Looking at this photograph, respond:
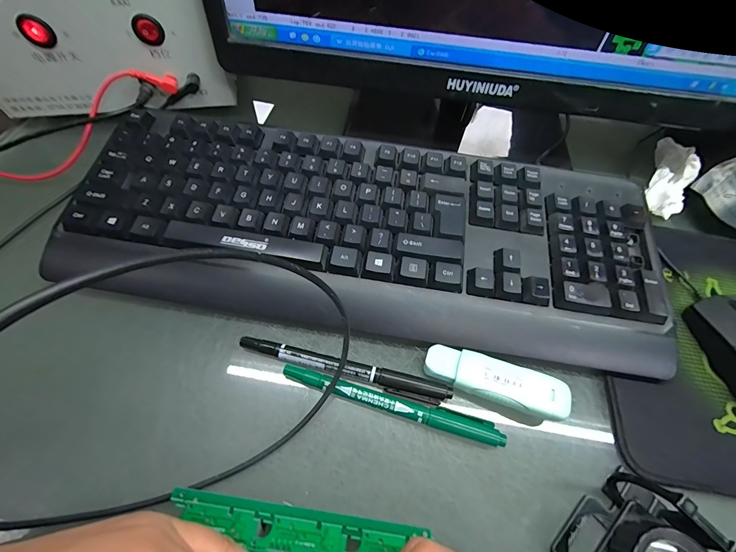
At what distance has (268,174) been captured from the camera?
252mm

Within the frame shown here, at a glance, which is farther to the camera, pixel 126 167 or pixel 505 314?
pixel 126 167

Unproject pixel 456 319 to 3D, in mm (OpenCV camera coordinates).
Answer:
(61, 30, 225)

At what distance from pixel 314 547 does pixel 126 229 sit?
227 millimetres

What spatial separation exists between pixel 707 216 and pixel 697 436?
8.24 inches

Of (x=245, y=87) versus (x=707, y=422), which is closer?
(x=707, y=422)

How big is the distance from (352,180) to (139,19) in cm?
21.2

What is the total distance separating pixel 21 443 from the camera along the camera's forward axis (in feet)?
0.626

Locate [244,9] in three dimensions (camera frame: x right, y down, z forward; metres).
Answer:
(-0.093, -0.201, 0.249)

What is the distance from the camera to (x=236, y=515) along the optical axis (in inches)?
6.32

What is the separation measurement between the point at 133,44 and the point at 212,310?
0.237m

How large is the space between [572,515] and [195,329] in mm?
257

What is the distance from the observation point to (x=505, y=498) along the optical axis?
0.189 m

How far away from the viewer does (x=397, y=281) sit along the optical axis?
0.226m

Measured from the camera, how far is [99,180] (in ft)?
0.805

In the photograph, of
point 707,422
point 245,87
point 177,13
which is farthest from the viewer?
point 245,87

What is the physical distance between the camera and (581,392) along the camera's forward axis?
0.223 metres

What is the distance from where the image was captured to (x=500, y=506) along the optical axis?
0.187m

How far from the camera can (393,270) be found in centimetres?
22.5

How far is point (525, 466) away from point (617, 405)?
0.078m

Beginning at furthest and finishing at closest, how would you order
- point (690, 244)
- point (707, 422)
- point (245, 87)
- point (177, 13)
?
point (245, 87)
point (690, 244)
point (177, 13)
point (707, 422)

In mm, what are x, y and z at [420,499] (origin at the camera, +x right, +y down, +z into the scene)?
(30, 126, 186)

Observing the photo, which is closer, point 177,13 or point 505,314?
point 505,314
